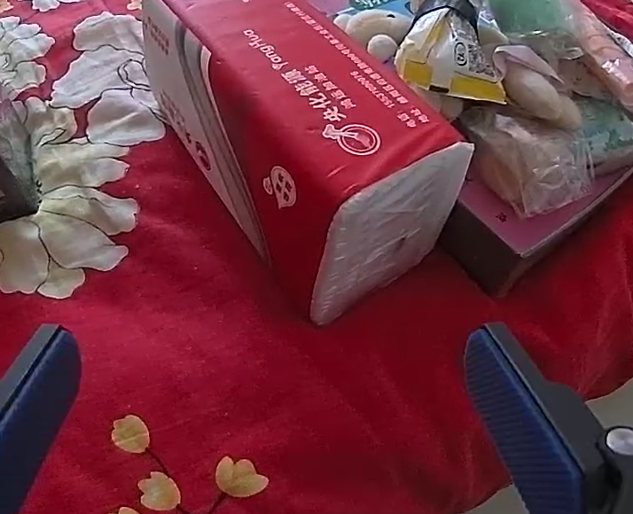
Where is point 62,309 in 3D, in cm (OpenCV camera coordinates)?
(-12.5, 2.9, 24.9)

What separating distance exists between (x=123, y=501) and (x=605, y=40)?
0.348 meters

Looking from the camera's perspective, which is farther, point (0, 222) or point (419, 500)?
point (0, 222)

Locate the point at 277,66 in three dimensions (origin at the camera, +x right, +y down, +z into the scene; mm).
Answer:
(-16, -80, 219)

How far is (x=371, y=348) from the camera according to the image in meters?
0.244

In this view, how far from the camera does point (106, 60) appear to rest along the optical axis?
13.24 inches

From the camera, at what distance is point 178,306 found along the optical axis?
253 mm

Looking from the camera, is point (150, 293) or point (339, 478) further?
point (150, 293)

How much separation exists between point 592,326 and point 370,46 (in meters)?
0.197

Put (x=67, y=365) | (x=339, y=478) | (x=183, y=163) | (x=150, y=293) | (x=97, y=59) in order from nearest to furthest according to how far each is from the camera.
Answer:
(x=67, y=365)
(x=339, y=478)
(x=150, y=293)
(x=183, y=163)
(x=97, y=59)

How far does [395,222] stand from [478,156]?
9.2 cm

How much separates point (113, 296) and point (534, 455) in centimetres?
21.9

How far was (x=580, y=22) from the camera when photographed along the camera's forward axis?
0.277 metres

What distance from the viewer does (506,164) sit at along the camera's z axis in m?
0.264

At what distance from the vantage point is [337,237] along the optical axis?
0.196 meters

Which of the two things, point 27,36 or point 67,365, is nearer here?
point 67,365

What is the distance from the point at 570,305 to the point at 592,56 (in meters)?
0.142

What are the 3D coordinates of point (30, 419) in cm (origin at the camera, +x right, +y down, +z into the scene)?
(-5.2, 3.2, 8.9)

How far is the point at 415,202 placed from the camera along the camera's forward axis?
215mm

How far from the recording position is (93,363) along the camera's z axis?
0.231 meters

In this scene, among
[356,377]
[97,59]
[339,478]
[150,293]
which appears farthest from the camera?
[97,59]

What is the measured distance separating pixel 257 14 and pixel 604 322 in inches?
9.49

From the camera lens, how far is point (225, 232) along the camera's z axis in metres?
0.274
